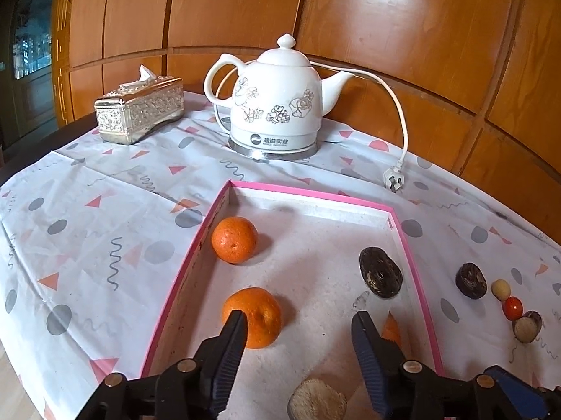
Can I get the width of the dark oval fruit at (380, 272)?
4.8 centimetres

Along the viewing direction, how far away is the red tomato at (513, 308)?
22.5 centimetres

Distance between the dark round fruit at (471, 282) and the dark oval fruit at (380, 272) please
13.0 centimetres

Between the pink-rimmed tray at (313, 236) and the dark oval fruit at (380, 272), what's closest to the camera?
the dark oval fruit

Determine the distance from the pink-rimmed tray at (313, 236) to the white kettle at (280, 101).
20.3 centimetres

